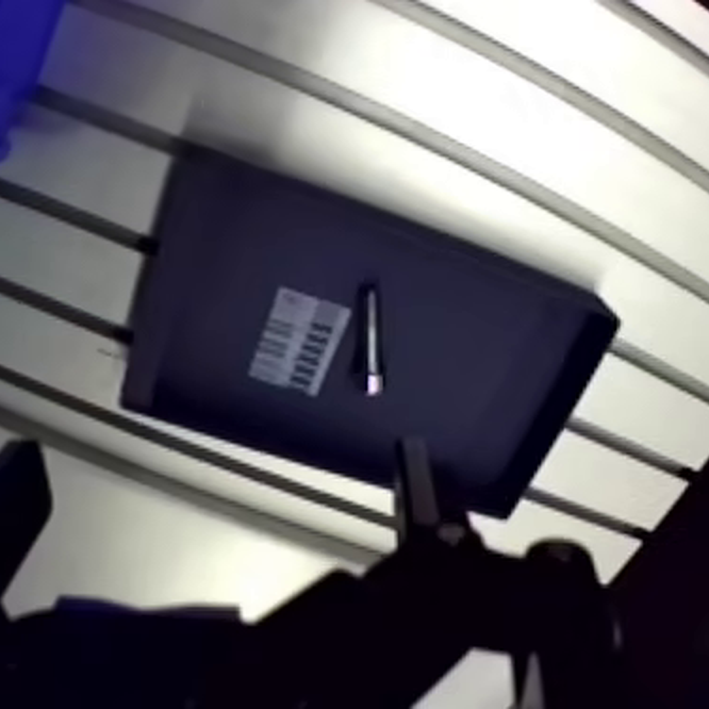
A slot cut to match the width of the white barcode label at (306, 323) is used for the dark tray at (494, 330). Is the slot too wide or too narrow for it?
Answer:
too narrow
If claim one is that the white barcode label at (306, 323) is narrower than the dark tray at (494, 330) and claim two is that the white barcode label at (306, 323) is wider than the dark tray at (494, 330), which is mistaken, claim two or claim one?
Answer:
claim two
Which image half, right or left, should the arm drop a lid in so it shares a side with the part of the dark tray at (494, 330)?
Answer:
right
